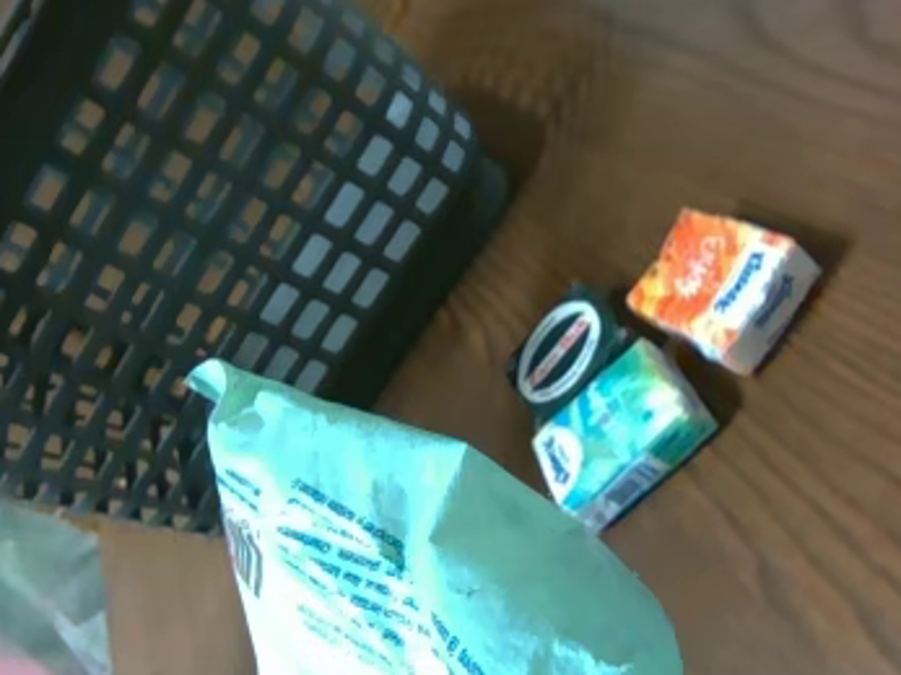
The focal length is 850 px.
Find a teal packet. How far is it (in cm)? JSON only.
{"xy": [629, 432], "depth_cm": 35.7}
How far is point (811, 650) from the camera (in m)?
0.29
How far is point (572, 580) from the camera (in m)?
0.09
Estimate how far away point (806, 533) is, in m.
0.31
